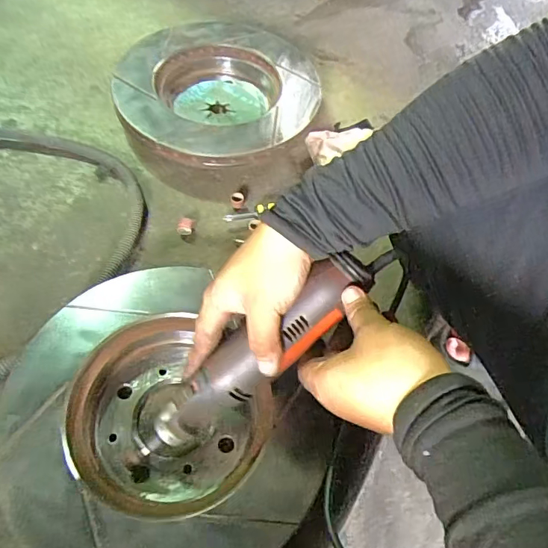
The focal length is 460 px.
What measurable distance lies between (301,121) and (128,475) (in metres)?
0.418

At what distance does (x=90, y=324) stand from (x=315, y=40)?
22.16 inches

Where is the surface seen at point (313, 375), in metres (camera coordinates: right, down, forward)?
(0.026, 0.067, 0.303)

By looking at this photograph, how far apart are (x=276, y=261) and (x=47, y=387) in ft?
0.702

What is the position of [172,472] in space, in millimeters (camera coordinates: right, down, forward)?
(-82, 162, 378)

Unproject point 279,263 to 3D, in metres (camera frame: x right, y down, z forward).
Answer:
(0.004, -0.007, 0.318)

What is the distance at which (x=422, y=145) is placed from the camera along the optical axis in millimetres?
301

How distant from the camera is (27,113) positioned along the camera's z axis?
589 mm

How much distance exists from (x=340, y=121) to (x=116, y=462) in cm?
48.3

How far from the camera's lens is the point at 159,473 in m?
0.376

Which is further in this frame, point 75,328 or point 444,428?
point 75,328

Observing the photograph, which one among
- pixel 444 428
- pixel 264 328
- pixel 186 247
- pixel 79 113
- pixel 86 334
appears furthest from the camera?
pixel 79 113

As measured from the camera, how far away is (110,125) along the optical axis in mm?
586

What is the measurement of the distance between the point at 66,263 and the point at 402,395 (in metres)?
0.369

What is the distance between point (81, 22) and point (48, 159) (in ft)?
0.954

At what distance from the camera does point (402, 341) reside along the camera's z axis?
0.264 meters

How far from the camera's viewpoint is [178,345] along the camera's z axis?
0.433 meters

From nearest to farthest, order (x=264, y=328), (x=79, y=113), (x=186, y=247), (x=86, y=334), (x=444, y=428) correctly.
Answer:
(x=444, y=428) < (x=264, y=328) < (x=86, y=334) < (x=186, y=247) < (x=79, y=113)

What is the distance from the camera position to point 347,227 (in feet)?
1.058

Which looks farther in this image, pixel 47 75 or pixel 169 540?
pixel 47 75

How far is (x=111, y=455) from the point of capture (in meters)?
0.381

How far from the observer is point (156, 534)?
0.319 metres

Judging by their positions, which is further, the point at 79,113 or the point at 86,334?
the point at 79,113
